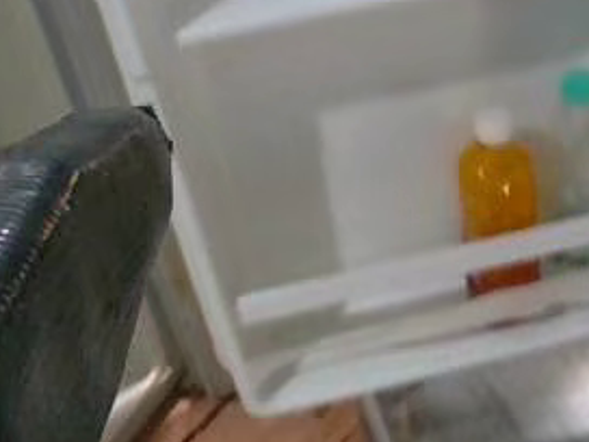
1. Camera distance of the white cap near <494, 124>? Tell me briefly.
In this image, the depth of the white cap near <494, 124> is roughly 60.3 centimetres.
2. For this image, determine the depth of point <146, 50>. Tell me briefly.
Point <146, 50> is at a depth of 50.2 centimetres.
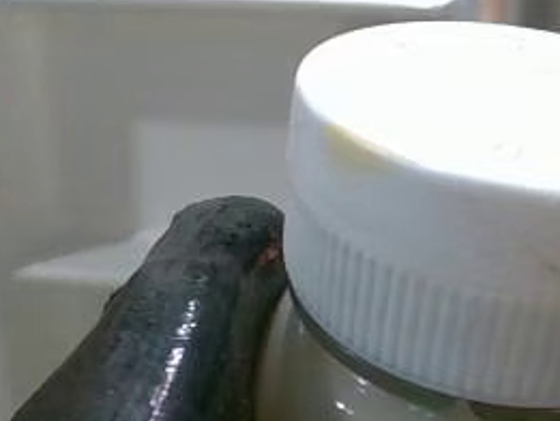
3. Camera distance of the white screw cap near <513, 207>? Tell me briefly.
In this image, the depth of the white screw cap near <513, 207> is roughly 5.6 centimetres.
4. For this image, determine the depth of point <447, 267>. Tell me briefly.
Point <447, 267> is at a depth of 5.9 centimetres.
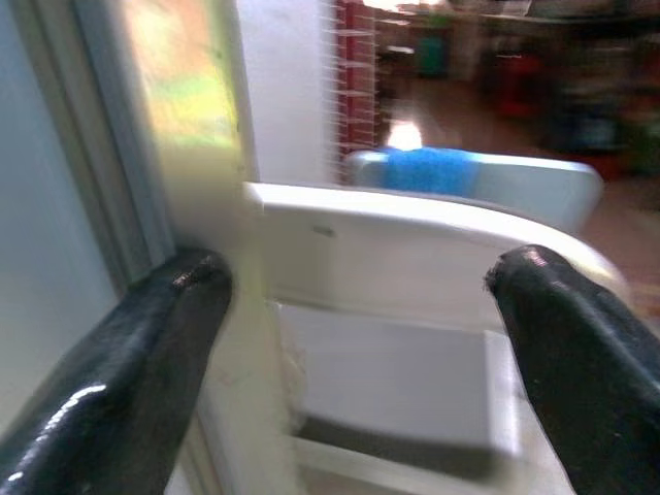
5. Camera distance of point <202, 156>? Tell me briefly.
In this image, the depth of point <202, 156> is roughly 9.8 centimetres.
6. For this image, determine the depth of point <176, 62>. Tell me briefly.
Point <176, 62> is at a depth of 8.9 centimetres.
